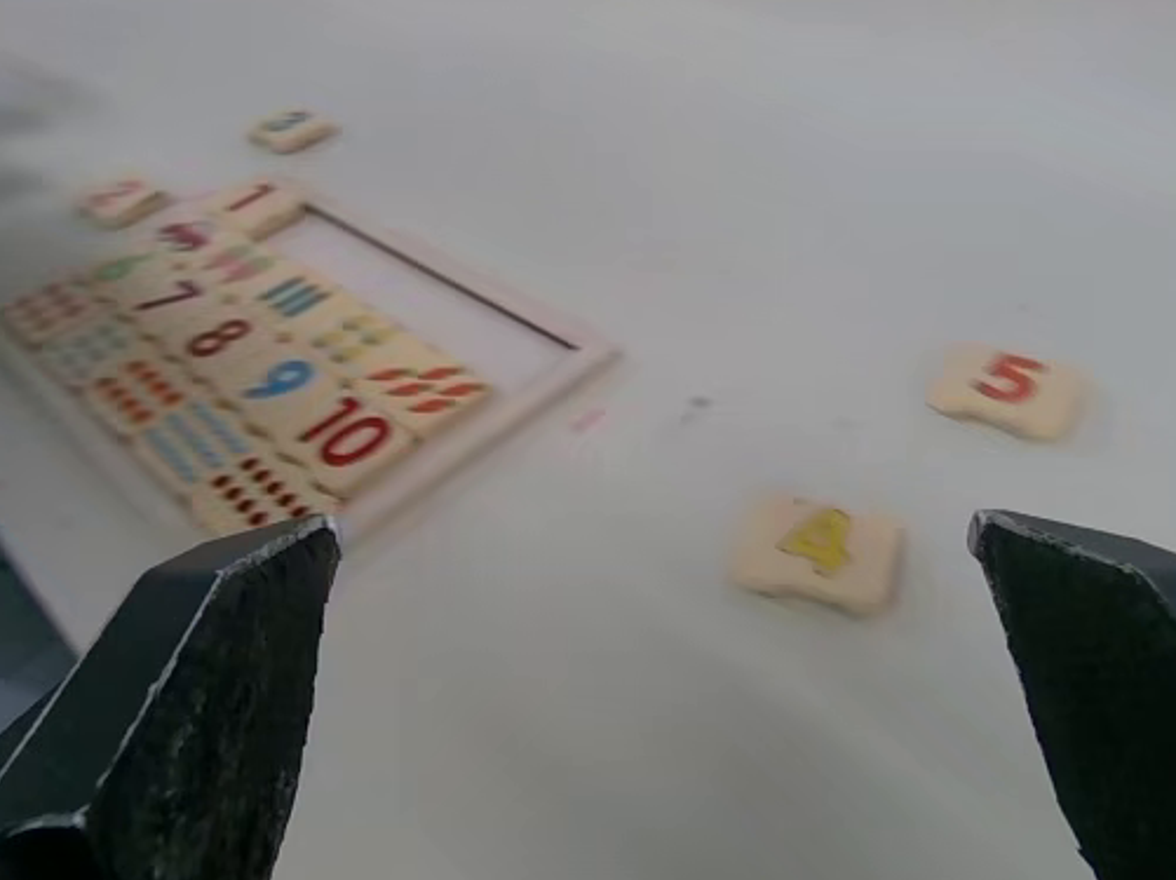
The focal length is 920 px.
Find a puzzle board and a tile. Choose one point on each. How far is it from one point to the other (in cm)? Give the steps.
Puzzle board: pixel (320, 367), depth ≈ 27.6 cm
Tile: pixel (1029, 397), depth ≈ 23.5 cm
Difference across the image ≈ 19.5 cm
Depth difference = 27.6 - 23.5 = 4.1 cm
Total distance = √(difference across the image² + depth difference²) = √(19.5² + 4.1²) = 19.9 cm
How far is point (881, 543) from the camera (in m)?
0.207
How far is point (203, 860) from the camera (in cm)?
6.5
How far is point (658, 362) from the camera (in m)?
0.265
